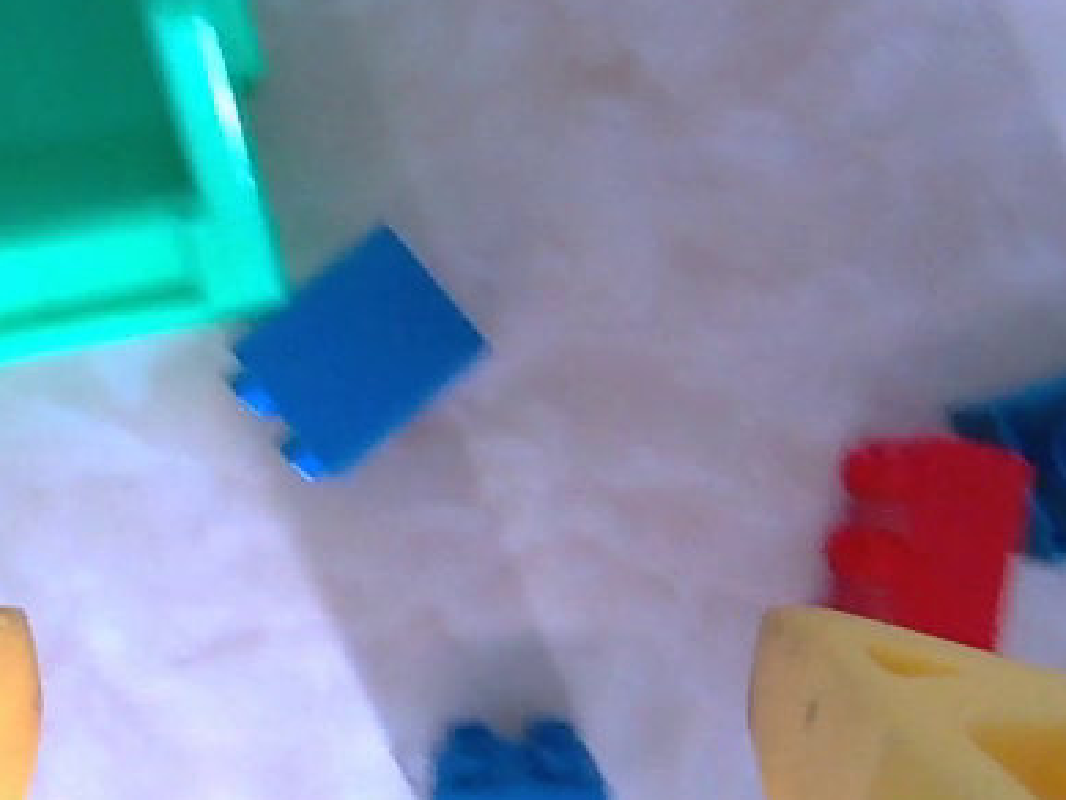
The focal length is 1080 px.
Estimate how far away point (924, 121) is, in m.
0.24
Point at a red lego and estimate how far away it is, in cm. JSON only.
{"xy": [933, 527], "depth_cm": 19.2}
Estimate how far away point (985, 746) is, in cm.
6.9
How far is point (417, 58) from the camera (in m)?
0.25
